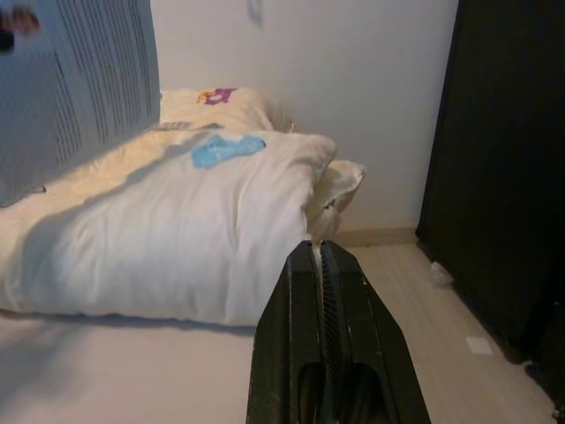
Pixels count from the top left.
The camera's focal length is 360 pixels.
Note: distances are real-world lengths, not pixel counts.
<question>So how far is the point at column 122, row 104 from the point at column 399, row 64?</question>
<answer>31.0 inches</answer>
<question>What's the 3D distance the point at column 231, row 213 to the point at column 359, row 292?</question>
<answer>8.0 inches</answer>
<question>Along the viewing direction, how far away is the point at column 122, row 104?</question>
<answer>12.8 inches</answer>
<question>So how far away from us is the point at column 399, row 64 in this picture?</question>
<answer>36.0 inches</answer>
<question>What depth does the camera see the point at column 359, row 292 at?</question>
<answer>3.2 inches</answer>
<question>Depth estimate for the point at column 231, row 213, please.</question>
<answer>10.8 inches</answer>
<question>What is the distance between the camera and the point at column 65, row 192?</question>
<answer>13.1 inches</answer>
